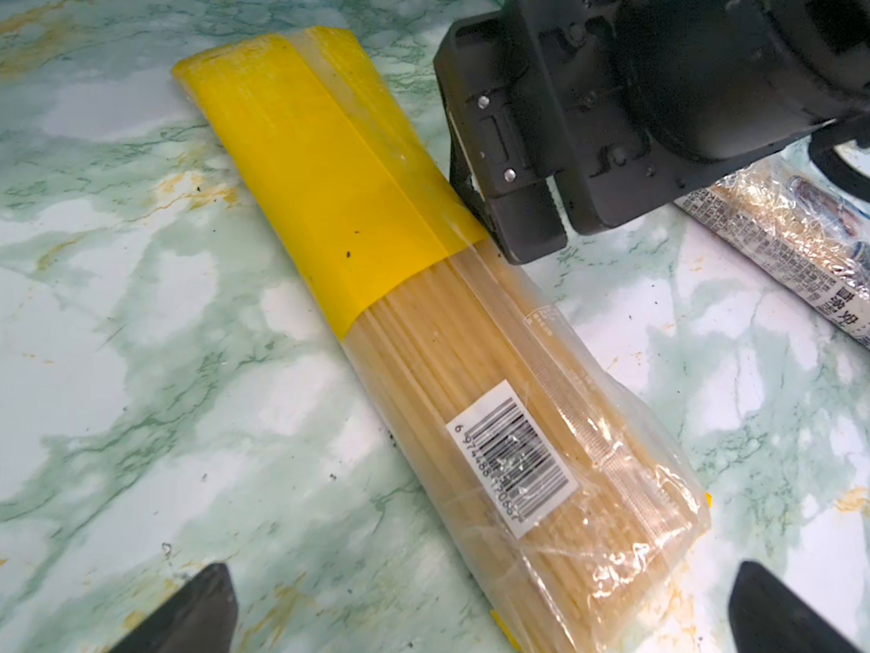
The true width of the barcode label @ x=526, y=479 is 0.9 inches.
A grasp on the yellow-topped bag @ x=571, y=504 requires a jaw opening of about 2.6 inches.
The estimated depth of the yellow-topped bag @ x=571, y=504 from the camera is 6.0 inches.
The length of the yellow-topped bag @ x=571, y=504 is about 9.7 inches.
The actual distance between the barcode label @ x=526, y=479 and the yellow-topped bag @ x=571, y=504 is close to 0.6 inches.
